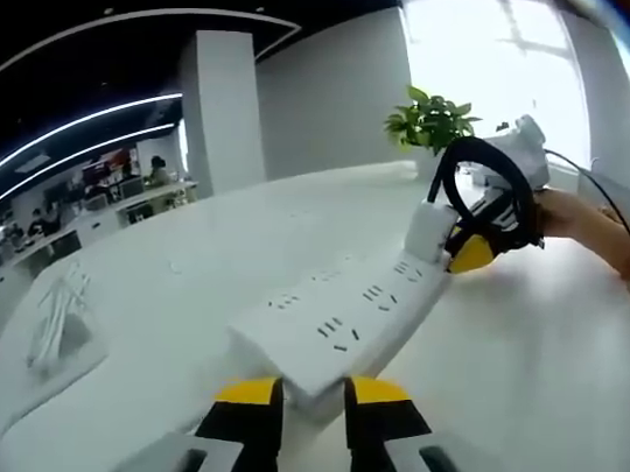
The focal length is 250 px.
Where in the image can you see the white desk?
(530, 367)

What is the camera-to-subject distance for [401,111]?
0.820 meters

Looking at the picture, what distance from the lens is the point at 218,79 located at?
2.078 meters

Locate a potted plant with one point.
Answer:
(427,122)

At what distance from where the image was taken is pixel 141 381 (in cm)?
11.6

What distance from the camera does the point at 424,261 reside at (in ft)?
0.671

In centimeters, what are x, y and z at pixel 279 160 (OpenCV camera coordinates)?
(-49.7, -108.9, 339.3)

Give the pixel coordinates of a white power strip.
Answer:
(337, 326)

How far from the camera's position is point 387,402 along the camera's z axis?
74mm

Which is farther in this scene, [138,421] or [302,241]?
[302,241]

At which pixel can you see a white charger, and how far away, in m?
(426, 231), 0.202 m

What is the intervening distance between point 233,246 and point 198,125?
2426 millimetres

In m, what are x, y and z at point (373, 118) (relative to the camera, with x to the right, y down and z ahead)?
(0.596, -1.207, 2.263)

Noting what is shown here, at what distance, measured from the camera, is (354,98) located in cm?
232.2

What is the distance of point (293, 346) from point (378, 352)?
0.047 meters

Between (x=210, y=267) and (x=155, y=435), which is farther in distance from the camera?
(x=210, y=267)

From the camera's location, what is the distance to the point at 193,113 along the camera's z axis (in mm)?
2198

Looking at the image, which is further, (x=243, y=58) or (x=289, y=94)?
(x=289, y=94)

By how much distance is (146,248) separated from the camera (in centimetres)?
39.1

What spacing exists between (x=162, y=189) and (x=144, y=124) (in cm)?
307.8

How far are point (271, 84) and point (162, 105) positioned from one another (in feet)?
8.052
